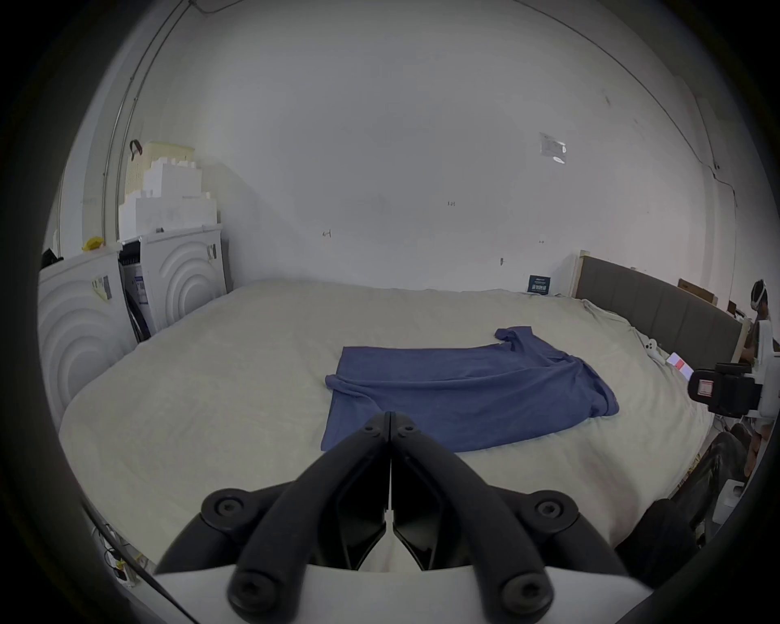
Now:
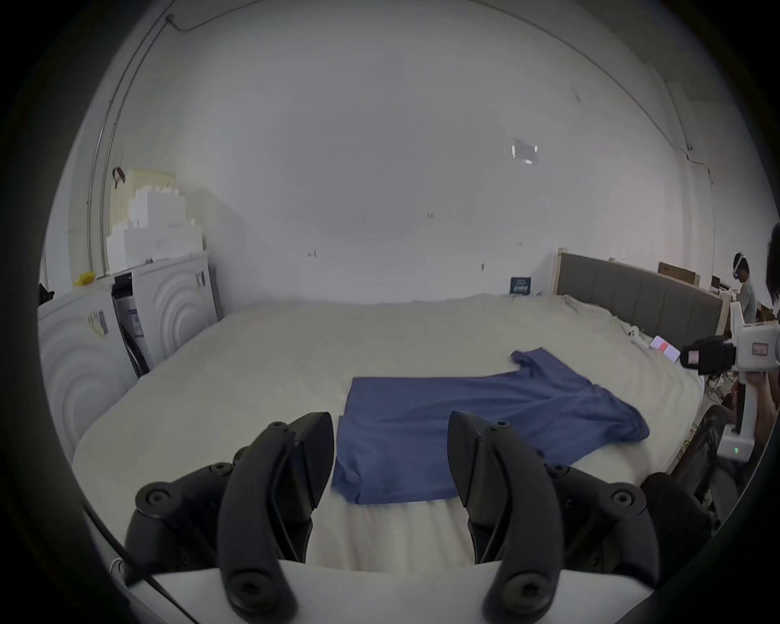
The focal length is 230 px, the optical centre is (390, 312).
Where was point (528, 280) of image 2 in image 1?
[547, 280]
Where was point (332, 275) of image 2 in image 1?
[345, 256]
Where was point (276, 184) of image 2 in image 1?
[294, 160]
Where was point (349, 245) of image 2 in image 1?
[365, 227]
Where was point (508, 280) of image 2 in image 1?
[527, 278]
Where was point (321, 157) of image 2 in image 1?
[342, 136]
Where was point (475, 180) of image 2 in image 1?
[500, 171]
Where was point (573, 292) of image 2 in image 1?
[593, 298]
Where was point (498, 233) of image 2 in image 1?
[519, 228]
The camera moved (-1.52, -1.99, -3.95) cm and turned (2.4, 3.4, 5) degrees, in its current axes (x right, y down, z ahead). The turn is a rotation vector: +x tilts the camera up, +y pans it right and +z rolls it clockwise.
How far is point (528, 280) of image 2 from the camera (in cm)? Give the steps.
Same point in image 1: (547, 280)
Lens distortion: too large to triangulate
Depth: about 137.3 cm
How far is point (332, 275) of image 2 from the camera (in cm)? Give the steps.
Same point in image 1: (345, 256)
Lens distortion: small
Without the rotation = (345, 256) rotated by (-2.4, -3.4, -5) degrees = (327, 270)
Shift in x = 327 - 332 = -5 px, too small to triangulate
Depth: about 122.4 cm
